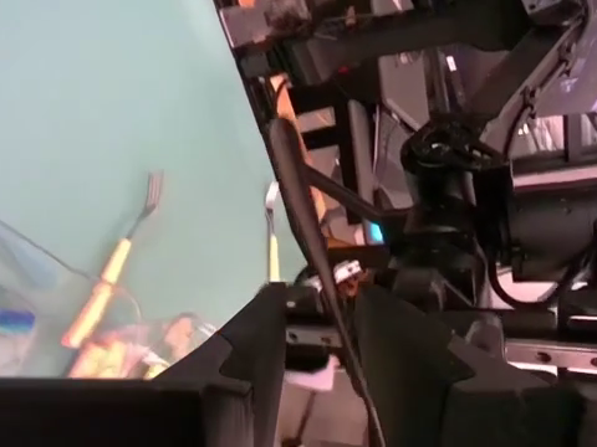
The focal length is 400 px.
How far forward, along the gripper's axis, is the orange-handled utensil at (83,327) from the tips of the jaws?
The orange-handled utensil at (83,327) is 21.4 centimetres ahead.
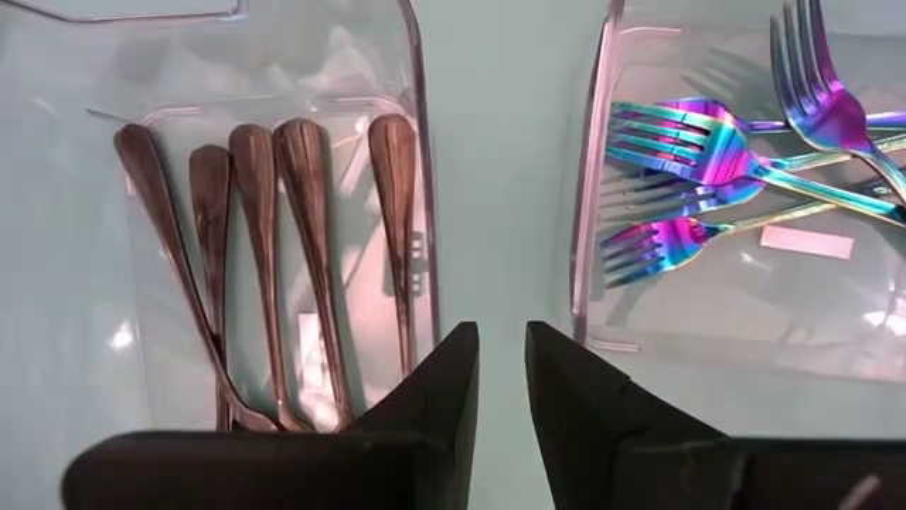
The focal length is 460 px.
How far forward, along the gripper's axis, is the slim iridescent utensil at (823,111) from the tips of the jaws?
The slim iridescent utensil at (823,111) is 9.3 centimetres ahead.
